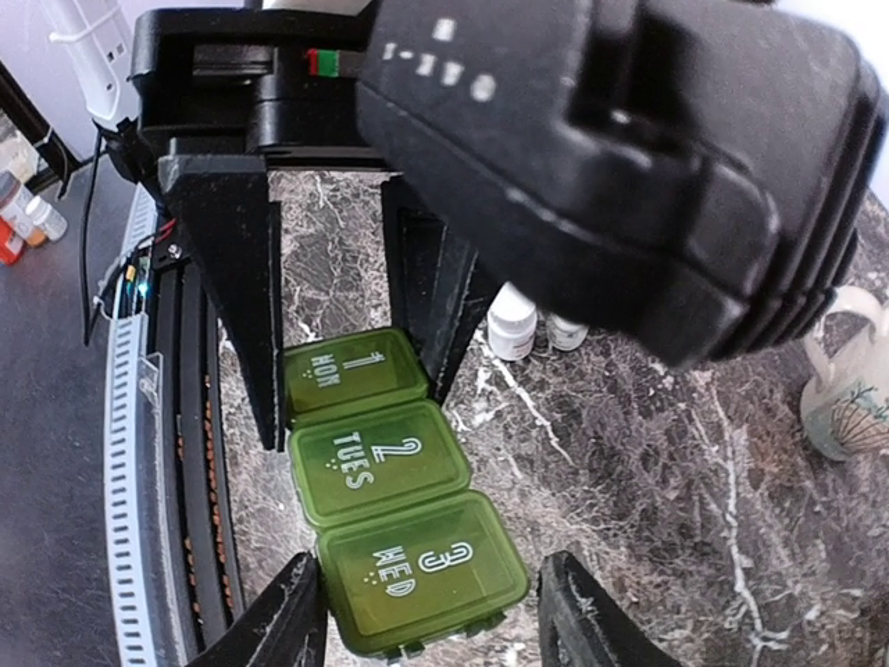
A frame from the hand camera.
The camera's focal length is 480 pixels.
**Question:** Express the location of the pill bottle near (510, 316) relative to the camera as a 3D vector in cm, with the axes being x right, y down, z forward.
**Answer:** (4.8, -1.1, 29.0)

